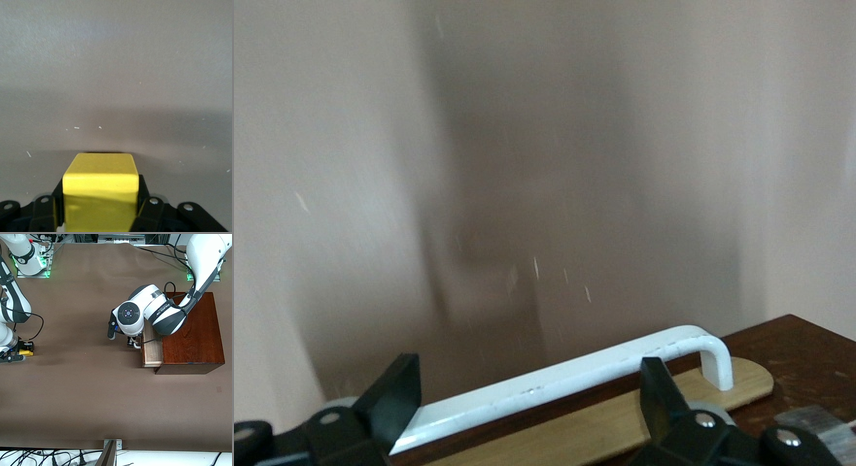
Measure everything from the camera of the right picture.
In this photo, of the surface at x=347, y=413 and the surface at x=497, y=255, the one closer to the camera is the surface at x=347, y=413.
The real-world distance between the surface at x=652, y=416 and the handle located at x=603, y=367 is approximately 3.8cm.
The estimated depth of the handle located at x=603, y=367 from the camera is 17.0cm.
